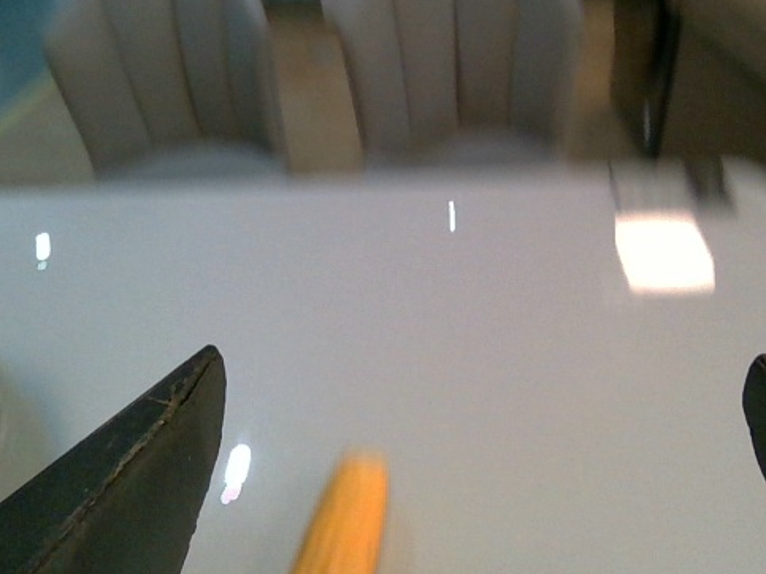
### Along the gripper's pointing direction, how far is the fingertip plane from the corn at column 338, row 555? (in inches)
4.5 inches

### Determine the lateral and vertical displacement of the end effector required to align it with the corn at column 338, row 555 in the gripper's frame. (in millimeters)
55 millimeters to the left and 226 millimeters down

